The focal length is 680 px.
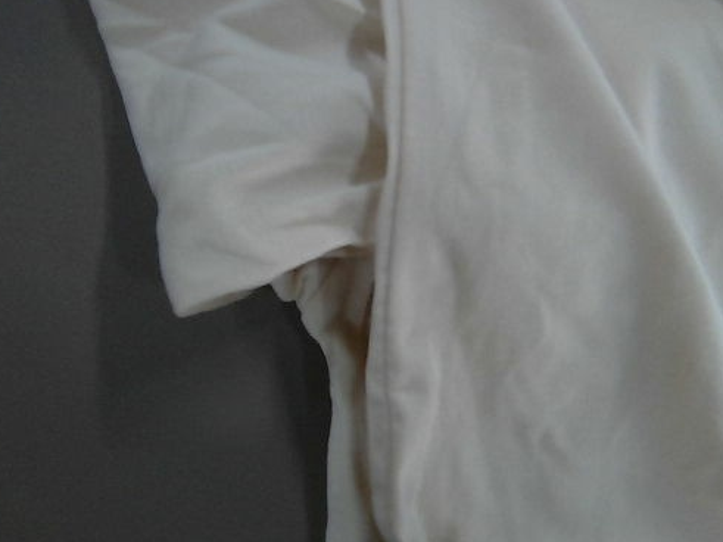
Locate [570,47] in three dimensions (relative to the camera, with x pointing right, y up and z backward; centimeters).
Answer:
(5.4, 5.8, -17.3)

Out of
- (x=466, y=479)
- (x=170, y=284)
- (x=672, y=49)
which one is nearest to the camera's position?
(x=170, y=284)

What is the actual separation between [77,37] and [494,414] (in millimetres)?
133

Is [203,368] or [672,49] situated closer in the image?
[203,368]

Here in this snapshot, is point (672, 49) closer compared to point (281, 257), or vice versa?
point (281, 257)

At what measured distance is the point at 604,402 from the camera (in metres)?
0.172

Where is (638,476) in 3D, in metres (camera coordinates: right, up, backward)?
(0.070, -0.052, -0.174)

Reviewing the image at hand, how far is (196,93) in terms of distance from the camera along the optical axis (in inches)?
6.05

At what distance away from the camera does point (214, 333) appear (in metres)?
0.160

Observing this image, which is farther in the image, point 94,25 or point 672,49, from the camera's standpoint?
point 672,49

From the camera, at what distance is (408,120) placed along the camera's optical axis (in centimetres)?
16.0

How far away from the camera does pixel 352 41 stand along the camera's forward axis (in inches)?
6.44

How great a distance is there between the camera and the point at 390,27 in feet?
0.538

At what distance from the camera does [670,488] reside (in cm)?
17.6

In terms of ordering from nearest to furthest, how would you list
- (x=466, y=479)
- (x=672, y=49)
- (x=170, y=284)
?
(x=170, y=284), (x=466, y=479), (x=672, y=49)

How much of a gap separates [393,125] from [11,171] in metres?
0.087

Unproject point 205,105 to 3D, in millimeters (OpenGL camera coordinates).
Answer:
(-35, 37, -152)

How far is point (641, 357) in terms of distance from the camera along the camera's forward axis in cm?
17.3

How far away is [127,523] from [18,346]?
45 millimetres

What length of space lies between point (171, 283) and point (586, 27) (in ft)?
0.424

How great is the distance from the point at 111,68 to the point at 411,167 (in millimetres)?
75

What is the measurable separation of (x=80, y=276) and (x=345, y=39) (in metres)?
0.082

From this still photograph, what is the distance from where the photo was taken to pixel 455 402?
0.162 metres
